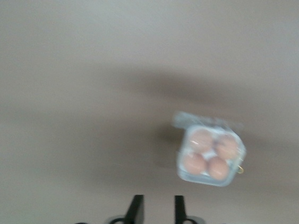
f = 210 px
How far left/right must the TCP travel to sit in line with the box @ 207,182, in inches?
3.1 in right.
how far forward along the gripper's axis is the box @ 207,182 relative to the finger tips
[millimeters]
The box @ 207,182 is 226 mm ahead.
